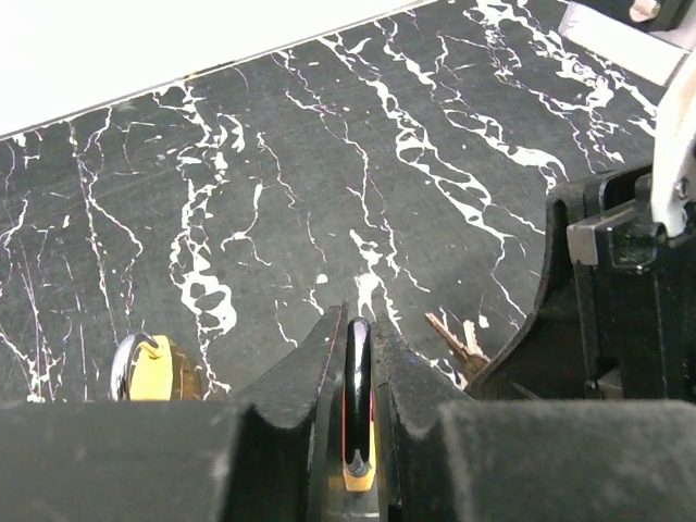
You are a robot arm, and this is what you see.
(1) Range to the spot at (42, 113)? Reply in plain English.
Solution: Around 33.8 cm.
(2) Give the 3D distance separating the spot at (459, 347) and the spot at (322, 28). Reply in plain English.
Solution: Looks like 27.5 cm.
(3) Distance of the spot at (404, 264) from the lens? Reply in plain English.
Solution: Roughly 26.6 cm from the viewpoint.
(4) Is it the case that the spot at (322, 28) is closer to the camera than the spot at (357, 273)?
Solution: no
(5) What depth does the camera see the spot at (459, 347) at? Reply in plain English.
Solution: It's roughly 23.9 cm from the lens.
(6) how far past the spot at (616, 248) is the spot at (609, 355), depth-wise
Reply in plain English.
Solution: The gap is 2.1 cm.
